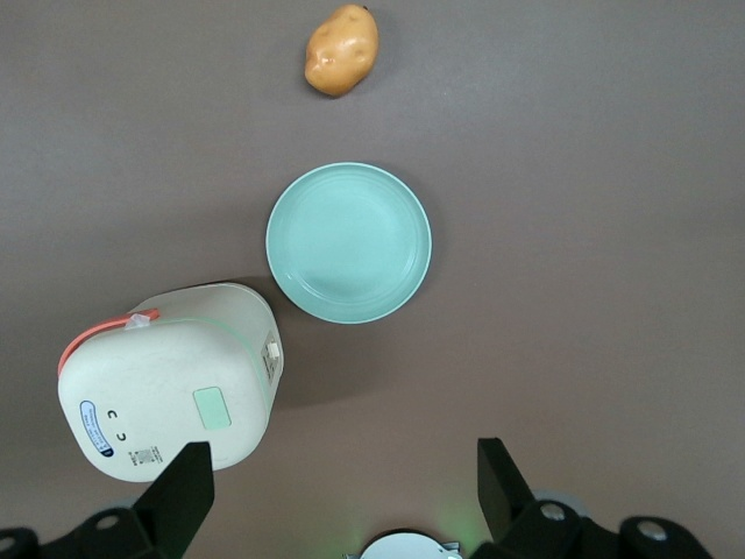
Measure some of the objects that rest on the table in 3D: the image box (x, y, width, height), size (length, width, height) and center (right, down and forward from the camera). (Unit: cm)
- turquoise plate: [267, 162, 165, 162], [19.5, 19.5, 1.7], [-2.9, -4.3, 56.0] cm

